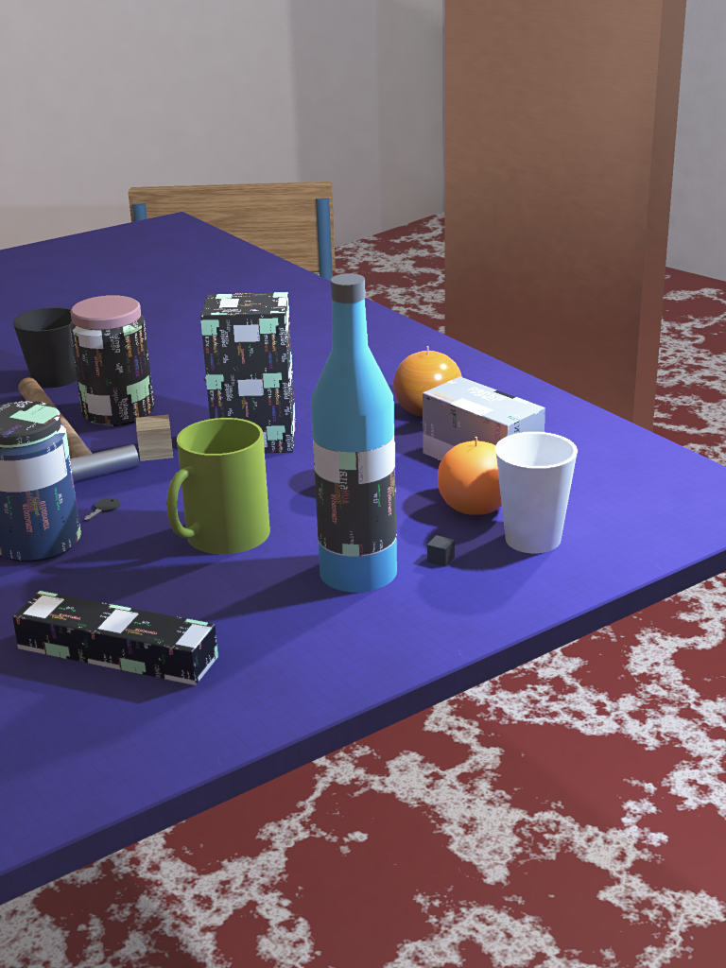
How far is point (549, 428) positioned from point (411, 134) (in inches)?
151.74

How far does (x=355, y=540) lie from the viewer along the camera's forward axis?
1.263m

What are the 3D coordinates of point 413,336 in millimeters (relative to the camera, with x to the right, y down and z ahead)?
(70, -206, 1872)

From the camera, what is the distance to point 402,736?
251.2 cm

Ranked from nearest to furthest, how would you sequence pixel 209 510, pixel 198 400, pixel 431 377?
pixel 209 510 → pixel 431 377 → pixel 198 400

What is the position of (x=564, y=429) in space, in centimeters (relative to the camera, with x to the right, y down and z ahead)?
(23.9, -6.4, 159.3)

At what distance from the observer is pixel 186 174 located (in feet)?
14.813

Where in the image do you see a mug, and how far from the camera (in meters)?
(221,486), 1.325 meters

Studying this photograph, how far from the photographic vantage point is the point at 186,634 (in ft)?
3.838

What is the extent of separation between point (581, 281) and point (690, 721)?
101.6 cm

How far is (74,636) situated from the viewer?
1189 mm

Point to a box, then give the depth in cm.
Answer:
(250, 363), 150.8 cm

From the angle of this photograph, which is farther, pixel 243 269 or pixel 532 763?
pixel 532 763

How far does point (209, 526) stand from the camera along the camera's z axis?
4.421 ft

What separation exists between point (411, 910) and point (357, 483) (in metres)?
1.122

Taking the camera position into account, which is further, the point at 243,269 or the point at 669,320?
the point at 669,320

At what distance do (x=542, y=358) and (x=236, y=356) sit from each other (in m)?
1.776

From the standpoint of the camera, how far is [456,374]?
1.604 meters

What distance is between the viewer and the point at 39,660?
1.205m
